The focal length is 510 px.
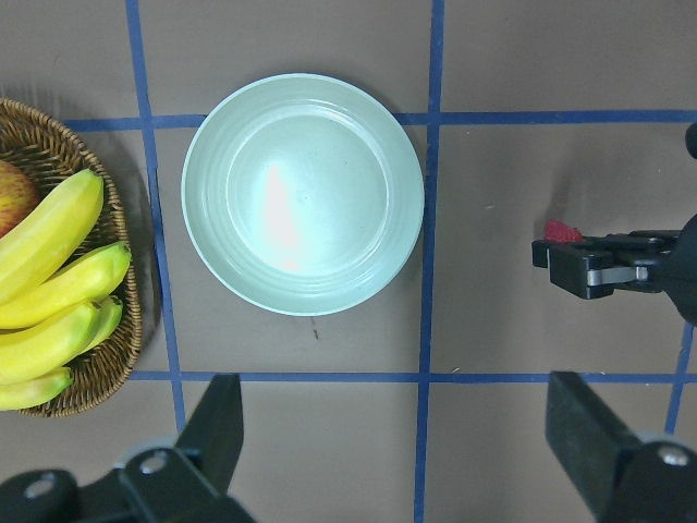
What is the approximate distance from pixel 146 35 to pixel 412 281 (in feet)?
0.984

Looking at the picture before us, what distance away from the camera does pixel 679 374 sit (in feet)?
1.563

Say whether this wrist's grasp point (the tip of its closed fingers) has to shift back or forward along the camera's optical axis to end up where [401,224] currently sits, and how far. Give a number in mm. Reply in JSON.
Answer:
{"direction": "forward", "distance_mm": 268}

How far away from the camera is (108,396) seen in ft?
1.503

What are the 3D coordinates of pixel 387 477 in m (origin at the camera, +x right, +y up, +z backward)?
(0.031, -0.222, -0.519)

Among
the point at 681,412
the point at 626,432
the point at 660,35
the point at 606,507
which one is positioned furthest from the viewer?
the point at 681,412

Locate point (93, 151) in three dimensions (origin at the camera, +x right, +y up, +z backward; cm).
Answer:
(-22.6, 9.2, -43.4)

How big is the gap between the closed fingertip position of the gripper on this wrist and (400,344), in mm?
321

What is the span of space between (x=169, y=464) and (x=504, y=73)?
392mm

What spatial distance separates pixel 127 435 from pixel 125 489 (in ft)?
1.586

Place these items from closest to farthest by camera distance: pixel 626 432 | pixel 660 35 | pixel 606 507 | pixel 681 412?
1. pixel 606 507
2. pixel 626 432
3. pixel 660 35
4. pixel 681 412

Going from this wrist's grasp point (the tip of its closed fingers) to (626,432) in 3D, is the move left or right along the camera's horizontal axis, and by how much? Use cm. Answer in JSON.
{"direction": "right", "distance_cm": 4.7}

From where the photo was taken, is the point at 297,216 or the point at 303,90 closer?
the point at 303,90

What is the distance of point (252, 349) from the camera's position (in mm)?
482

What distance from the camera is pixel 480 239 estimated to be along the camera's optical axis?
44.5cm

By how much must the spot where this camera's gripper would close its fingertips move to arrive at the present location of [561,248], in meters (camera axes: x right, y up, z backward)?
(0.125, 0.046, -0.180)

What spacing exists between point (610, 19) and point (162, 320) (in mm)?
457

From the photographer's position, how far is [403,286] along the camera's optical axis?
18.09 inches

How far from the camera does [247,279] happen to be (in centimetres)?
44.3

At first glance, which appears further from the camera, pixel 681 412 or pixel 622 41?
pixel 681 412

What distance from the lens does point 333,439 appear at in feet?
1.667

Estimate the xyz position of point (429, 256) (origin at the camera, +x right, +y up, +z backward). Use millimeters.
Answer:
(64, 3, -451)

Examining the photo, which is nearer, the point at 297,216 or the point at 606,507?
the point at 606,507

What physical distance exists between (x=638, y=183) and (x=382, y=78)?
0.232 meters

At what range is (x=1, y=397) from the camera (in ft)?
1.402

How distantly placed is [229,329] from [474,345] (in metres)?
0.229

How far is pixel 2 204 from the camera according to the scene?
0.384 meters
